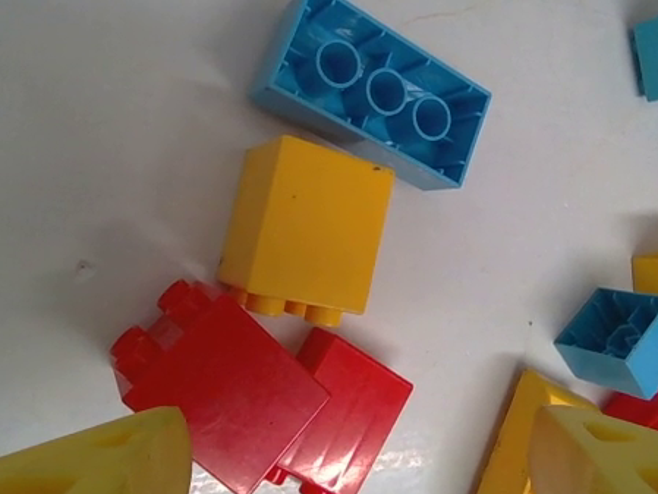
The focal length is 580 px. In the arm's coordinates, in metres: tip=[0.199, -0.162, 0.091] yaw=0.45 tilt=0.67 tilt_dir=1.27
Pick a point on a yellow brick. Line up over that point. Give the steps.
Yellow brick: at (308, 226)
Where the gripper would land: (265, 377)
Error right in the image ~ 0.012 m
Error up in the image ~ 0.035 m
Image right, in the arm's axes = (cos(yaw), sin(yaw)) = (cos(0.45), sin(0.45)) = (0.900, 0.435)
Image up, in the arm's axes = (-sin(yaw), cos(yaw)) = (-0.435, 0.900)
Move = error right * image right + error up * image up = 0.012 * (0.900, 0.435) + 0.035 * (-0.435, 0.900) = (-0.004, 0.037) m
New position = tip + move = (0.199, -0.162) + (-0.004, 0.037) = (0.195, -0.125) m
Distance to move = sqrt((-0.004)**2 + 0.037**2) = 0.037 m
Lined up to begin with (within 0.02 m)? 0.037 >= 0.02, so no
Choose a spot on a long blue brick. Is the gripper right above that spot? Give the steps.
Long blue brick: at (371, 87)
Where the gripper would land: (265, 377)
Error right in the image ~ 0.037 m
Error up in the image ~ 0.075 m
Image right, in the arm's axes = (cos(yaw), sin(yaw)) = (cos(0.45), sin(0.45)) = (0.900, 0.435)
Image up, in the arm's axes = (-sin(yaw), cos(yaw)) = (-0.435, 0.900)
Move = error right * image right + error up * image up = 0.037 * (0.900, 0.435) + 0.075 * (-0.435, 0.900) = (0.001, 0.084) m
New position = tip + move = (0.199, -0.162) + (0.001, 0.084) = (0.200, -0.078) m
Distance to move = sqrt(0.001**2 + 0.084**2) = 0.084 m
Lined up (within 0.02 m)? 0.084 >= 0.02, so no
